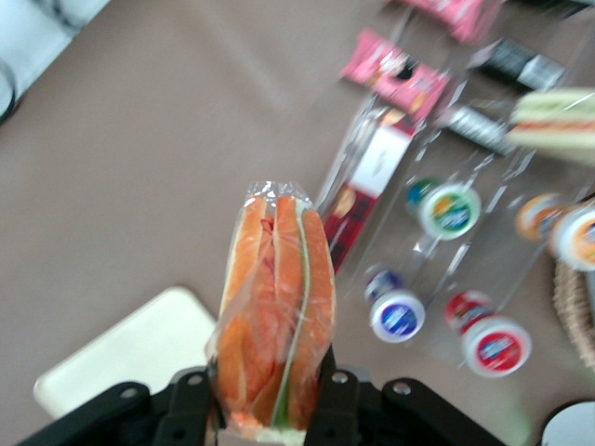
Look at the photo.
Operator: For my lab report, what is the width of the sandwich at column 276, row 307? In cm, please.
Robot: That'd be about 5.0 cm.
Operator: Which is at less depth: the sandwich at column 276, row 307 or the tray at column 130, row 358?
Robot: That would be the sandwich.
